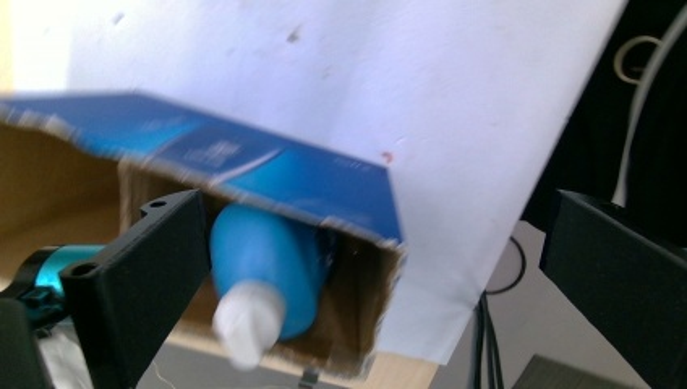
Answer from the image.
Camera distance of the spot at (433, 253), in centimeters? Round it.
Approximately 37 centimeters.
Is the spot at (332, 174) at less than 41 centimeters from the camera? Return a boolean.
true
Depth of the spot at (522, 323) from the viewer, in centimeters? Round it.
The spot at (522, 323) sits about 128 centimeters away.
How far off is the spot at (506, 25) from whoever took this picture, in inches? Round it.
12 inches.
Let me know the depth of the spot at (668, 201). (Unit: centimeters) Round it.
Approximately 38 centimeters.
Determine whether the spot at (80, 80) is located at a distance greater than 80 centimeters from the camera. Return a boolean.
false
